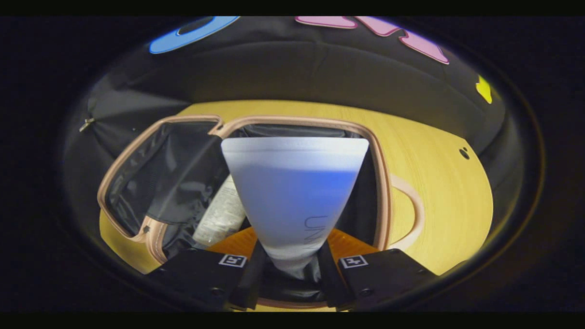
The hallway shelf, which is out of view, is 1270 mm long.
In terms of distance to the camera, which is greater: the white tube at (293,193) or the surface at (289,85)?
the surface at (289,85)
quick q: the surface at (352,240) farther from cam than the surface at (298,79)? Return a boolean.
false
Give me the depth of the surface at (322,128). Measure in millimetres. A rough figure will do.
224 mm
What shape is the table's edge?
The table's edge looks curved in this view.
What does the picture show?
A gripper holds a white and blue tube over an open, dark-lined case with pinkish trim on a light wooden table.
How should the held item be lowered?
Slowly, keeping a steady grip.
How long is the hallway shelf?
The hallway shelf is 1270 mm long.
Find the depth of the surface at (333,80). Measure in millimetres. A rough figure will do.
299 mm
